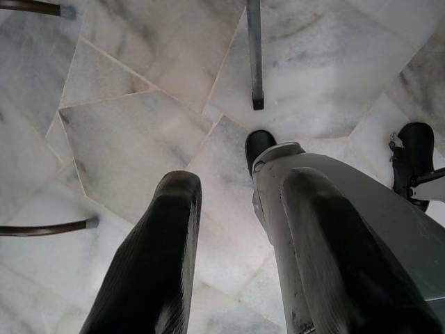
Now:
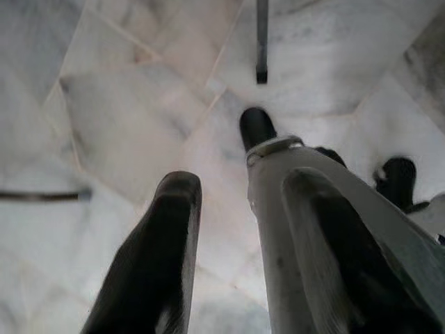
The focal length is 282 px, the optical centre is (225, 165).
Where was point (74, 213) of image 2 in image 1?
[82, 238]
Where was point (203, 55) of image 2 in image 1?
[199, 83]
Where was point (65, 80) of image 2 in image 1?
[65, 111]
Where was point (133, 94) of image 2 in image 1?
[132, 123]
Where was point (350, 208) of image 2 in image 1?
on the gripper
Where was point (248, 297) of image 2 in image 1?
[253, 310]
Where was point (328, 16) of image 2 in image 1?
[323, 39]
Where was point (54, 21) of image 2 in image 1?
[49, 54]
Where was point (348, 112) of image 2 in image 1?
[345, 134]
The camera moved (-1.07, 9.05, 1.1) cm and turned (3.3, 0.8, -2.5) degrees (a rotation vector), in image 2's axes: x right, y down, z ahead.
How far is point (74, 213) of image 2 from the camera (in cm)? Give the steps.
Match in image 1: (82, 238)
Lens distortion: small
Without the rotation = (82, 238) rotated by (-3.3, -0.8, 2.5) degrees = (71, 250)
Shift in y = 250 - 213 = 37 px
Pixels from centre = 250 - 165 = 85 px
Depth = (focal length * move down - pixels from centre * move ahead) / shift = (282 * 9.05 - 85 * 1.1) / 37 = (2552.1 - 93.5) / 37 = 2458.6 / 37 = 66.4 cm
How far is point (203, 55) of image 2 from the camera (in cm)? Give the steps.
Match in image 1: (199, 83)
Lens distortion: small
Without the rotation = (199, 83) rotated by (-3.3, -0.8, 2.5) degrees = (199, 99)
Shift in y = 99 - 55 = 44 px
Pixels from centre = 99 - 165 = -66 px
Depth = (focal length * move down - pixels from centre * move ahead) / shift = (282 * 9.05 - (-66) * 1.1) / 44 = (2552.1 - (-72.6)) / 44 = 2624.7 / 44 = 59.7 cm
